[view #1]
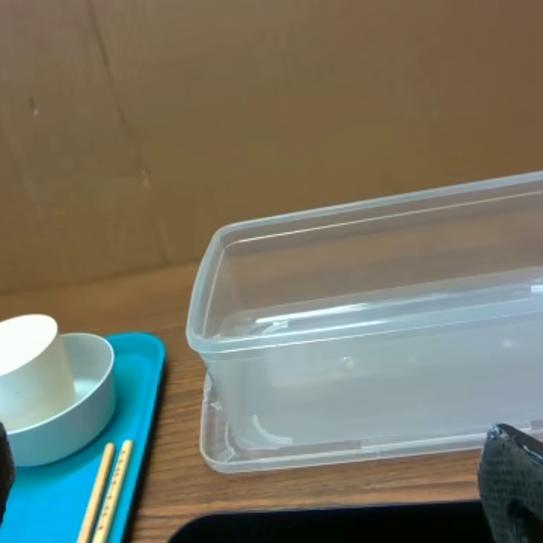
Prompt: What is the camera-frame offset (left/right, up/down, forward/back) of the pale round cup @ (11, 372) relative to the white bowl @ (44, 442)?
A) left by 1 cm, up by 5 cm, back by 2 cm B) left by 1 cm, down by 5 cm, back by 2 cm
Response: A

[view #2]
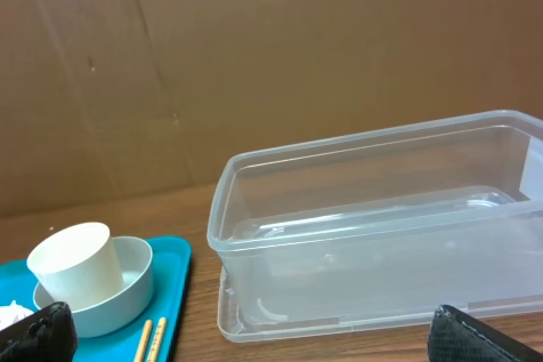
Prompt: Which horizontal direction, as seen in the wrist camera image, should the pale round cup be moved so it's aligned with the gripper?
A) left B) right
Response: B

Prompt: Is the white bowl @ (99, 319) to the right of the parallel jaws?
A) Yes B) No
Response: B

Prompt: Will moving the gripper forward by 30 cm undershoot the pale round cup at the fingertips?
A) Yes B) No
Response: B

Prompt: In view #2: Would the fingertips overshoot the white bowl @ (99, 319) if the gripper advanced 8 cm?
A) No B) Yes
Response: A

